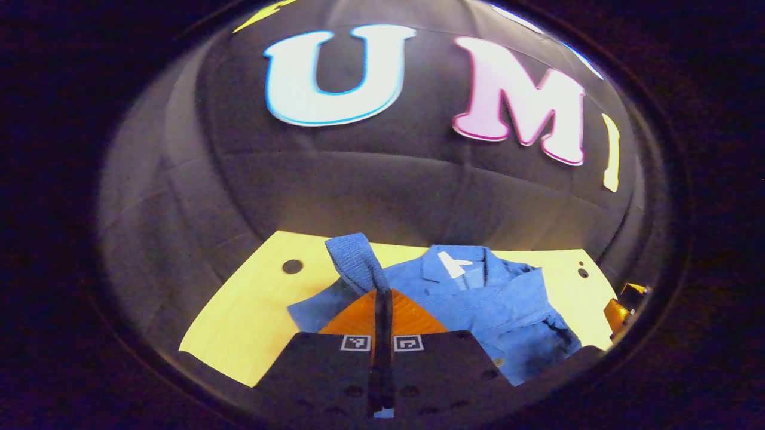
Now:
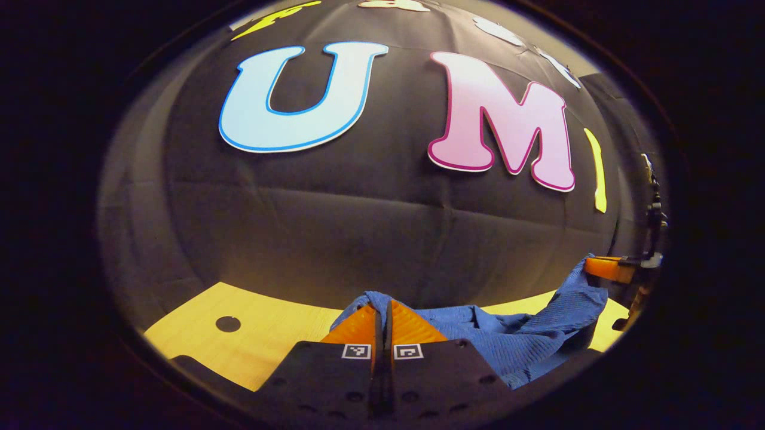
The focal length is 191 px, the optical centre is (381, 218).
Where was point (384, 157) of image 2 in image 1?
[418, 127]
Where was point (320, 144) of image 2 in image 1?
[365, 118]
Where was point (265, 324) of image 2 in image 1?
[324, 262]
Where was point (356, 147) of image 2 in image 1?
[395, 120]
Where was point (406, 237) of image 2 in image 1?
[434, 187]
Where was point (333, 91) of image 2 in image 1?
[371, 73]
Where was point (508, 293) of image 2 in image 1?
[516, 242]
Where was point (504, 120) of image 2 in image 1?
[520, 101]
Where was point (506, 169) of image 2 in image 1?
[518, 141]
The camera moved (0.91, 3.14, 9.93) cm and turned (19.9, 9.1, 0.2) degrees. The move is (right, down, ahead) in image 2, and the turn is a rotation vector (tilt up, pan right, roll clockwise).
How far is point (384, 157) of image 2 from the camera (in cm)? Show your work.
Same point in image 1: (418, 127)
Lens distortion: too large to triangulate
Depth by eye: about 27.6 cm
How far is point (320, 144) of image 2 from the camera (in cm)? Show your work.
Same point in image 1: (365, 118)
Lens distortion: too large to triangulate
Depth by eye: about 26.2 cm
